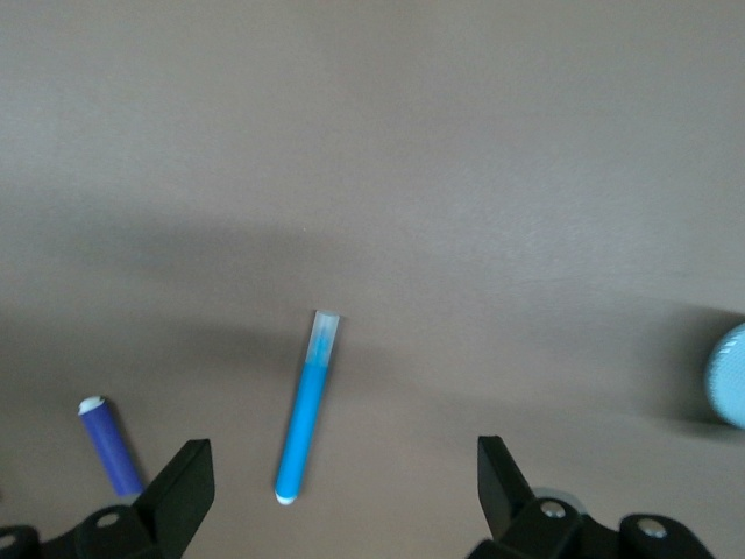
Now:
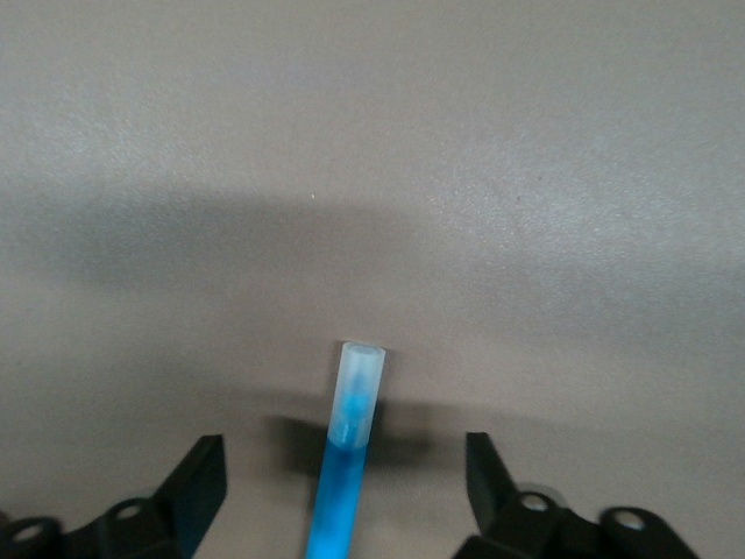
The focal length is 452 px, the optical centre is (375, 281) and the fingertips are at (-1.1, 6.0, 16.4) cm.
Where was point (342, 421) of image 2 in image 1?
[313, 352]
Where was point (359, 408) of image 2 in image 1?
[323, 346]
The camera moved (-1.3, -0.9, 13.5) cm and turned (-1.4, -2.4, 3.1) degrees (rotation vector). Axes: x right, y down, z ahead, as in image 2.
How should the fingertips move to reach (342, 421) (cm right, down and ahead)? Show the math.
Same point in image 1: (313, 352)
Lens distortion: small
Corrected for the turn = (313, 352) rotated by (1.4, 2.4, -3.1) degrees = (336, 343)
Shift in y = 343 - 421 = -78 px
Pixels from centre = 343 - 281 = 62 px
Depth = (focal length * move down - pixels from centre * move ahead) / shift = (452 * (-0.9) - 62 * 13.5) / (-78) = (-406.8 - 837) / (-78) = -1243.8 / (-78) = 15.9 cm
Right of the camera = (x - centre x) * depth / focal length = (342 - 375) * 15.9 / 452 = -1.2 cm
Down from the camera = (y - centre y) * depth / focal length = (421 - 281) * 15.9 / 452 = 4.9 cm
From the fingertips = (right, down, depth) - fingertips = (-1.2, 4.9, 15.9) - (-1.1, 6.0, 16.4) = (-0.1, -1.1, -0.5) cm
Between the fingers? maybe
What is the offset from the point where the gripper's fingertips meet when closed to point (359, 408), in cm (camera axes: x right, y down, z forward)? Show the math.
Same point in image 1: (323, 346)
Lens distortion: small
Corrected for the turn = (323, 346) rotated by (1.4, 2.4, -3.1) degrees = (345, 337)
Shift in y = 337 - 408 = -71 px
Pixels from centre = 337 - 281 = 56 px
Depth = (focal length * move down - pixels from centre * move ahead) / shift = (452 * (-0.9) - 56 * 13.5) / (-71) = (-406.8 - 756) / (-71) = -1162.8 / (-71) = 16.4 cm
Right of the camera = (x - centre x) * depth / focal length = (359 - 375) * 16.4 / 452 = -0.6 cm
Down from the camera = (y - centre y) * depth / focal length = (408 - 281) * 16.4 / 452 = 4.6 cm
From the fingertips = (right, down, depth) - fingertips = (-0.6, 4.6, 16.4) - (-1.1, 6.0, 16.4) = (0.5, -1.4, 0.0) cm
Between the fingers? maybe
